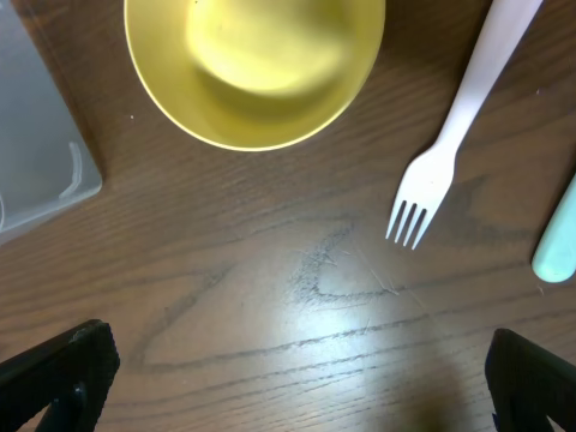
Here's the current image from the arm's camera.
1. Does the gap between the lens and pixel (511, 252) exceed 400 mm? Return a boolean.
false
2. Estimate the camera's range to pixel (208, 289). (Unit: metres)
0.258 m
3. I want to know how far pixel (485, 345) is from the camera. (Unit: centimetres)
23.6 cm
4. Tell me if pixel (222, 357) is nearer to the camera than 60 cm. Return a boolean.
true
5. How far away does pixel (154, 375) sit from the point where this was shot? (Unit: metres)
0.281 m
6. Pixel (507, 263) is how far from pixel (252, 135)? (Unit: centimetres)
16.2 cm
